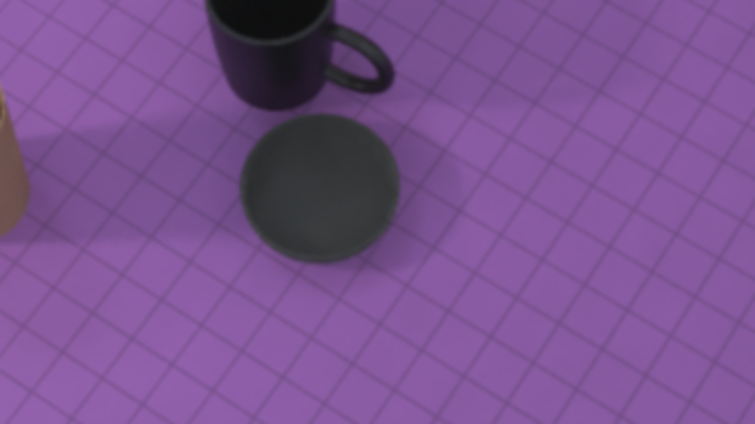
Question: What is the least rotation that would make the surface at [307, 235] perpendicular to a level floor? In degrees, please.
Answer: 90 degrees.

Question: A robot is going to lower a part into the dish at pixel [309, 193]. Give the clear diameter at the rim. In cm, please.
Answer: 9 cm.

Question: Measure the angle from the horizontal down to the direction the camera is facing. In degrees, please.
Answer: 66 degrees.

